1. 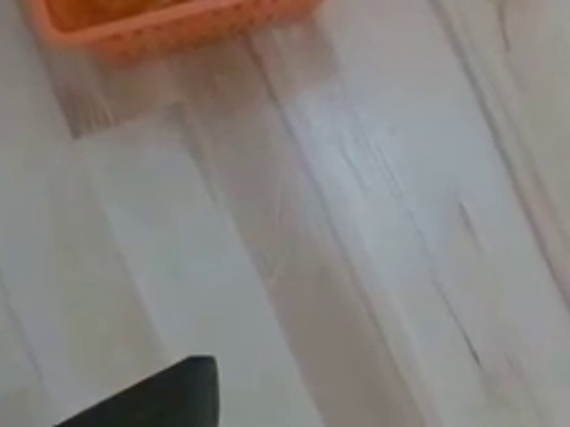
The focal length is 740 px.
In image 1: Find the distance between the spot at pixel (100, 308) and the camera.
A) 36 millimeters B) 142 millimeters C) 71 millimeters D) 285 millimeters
D
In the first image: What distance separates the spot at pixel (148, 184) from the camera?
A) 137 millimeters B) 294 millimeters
B
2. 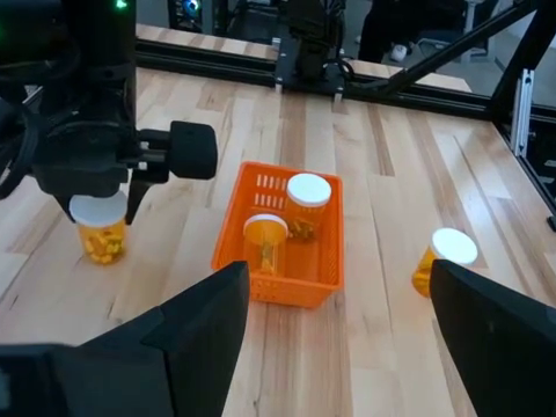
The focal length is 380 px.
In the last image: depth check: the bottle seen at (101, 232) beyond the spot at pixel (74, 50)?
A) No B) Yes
B
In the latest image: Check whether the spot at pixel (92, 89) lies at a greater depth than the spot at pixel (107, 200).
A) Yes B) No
B
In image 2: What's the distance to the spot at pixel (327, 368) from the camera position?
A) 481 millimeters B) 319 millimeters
B
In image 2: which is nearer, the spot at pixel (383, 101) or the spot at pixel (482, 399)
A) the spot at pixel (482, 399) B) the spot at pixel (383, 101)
A
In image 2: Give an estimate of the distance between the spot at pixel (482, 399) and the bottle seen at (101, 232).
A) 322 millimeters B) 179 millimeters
A
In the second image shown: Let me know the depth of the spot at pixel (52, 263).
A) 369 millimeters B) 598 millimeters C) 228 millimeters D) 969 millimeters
A
